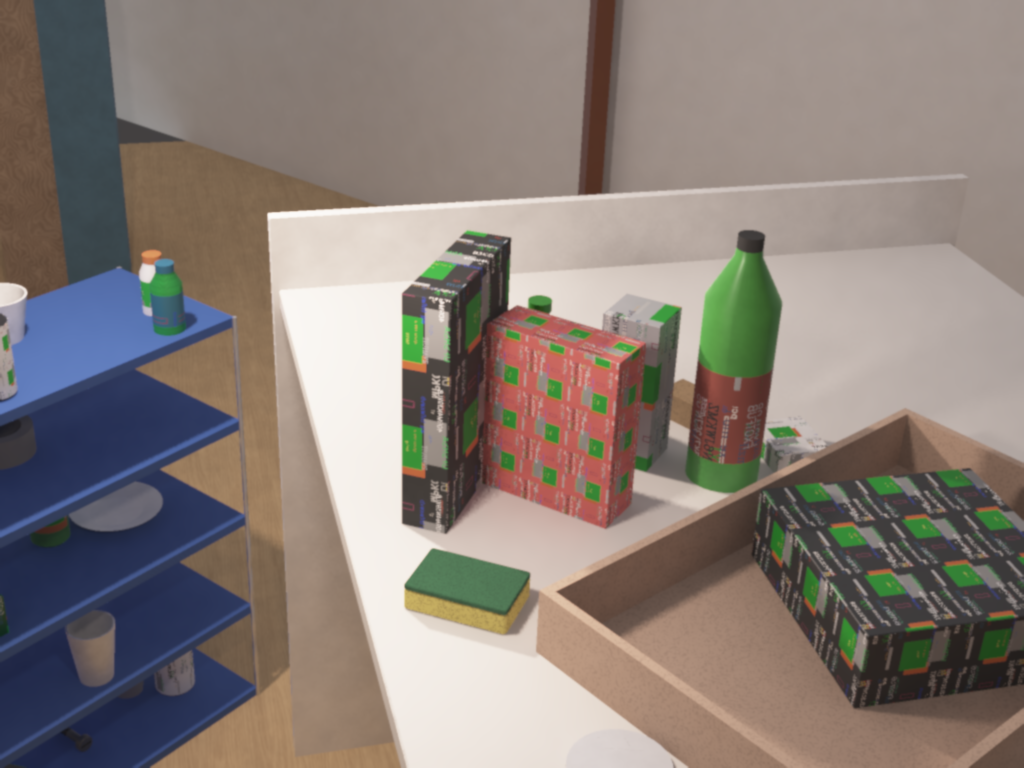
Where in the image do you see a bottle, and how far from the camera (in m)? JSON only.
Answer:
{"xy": [734, 371], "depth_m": 1.572}

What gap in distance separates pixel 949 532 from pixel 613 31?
2.969 m

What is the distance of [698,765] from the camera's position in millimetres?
1229

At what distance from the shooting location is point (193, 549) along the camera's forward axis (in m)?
2.416

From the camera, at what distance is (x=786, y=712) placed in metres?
1.306

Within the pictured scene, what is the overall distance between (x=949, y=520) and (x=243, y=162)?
4330mm

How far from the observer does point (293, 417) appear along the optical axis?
2217mm

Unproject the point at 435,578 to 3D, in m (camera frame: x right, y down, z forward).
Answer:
(-0.078, 0.200, 1.425)

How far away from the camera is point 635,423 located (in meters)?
1.558

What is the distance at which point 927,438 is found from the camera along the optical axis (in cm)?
166.8

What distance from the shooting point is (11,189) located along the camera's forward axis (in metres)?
3.987

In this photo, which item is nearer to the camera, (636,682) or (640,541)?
(636,682)

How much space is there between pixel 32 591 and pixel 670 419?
114.3cm

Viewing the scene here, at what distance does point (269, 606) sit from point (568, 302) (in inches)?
46.58

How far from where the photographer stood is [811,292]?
2175 millimetres

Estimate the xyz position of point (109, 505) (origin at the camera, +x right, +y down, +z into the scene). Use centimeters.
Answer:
(-72.6, 21.9, 250.5)

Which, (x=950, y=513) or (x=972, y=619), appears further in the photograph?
(x=950, y=513)
